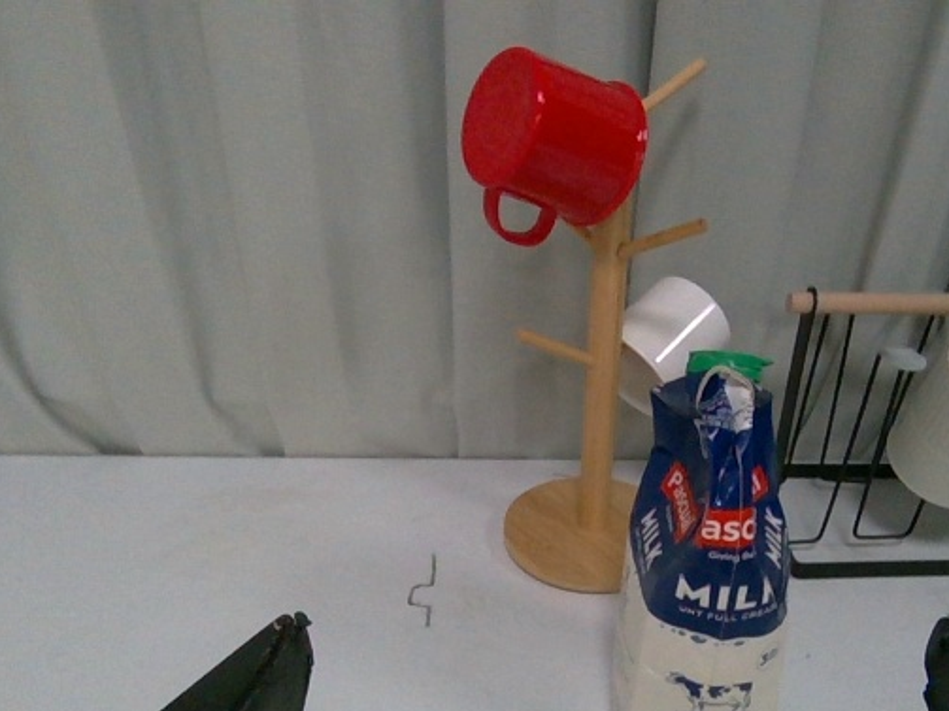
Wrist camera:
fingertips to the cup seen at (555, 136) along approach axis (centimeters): 29.8
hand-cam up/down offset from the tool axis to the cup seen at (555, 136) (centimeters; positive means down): -2.7
